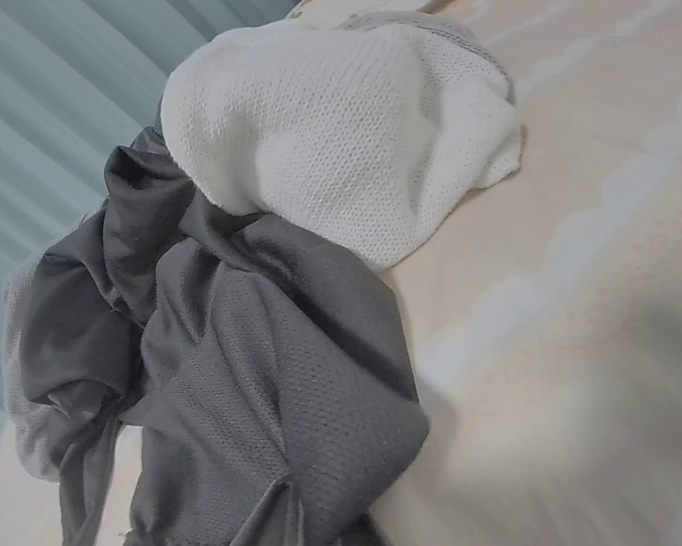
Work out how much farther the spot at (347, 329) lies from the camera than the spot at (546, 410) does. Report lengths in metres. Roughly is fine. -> 0.03m
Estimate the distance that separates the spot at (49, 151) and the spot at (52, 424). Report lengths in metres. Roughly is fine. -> 1.37m
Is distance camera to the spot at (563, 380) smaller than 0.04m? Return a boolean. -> false
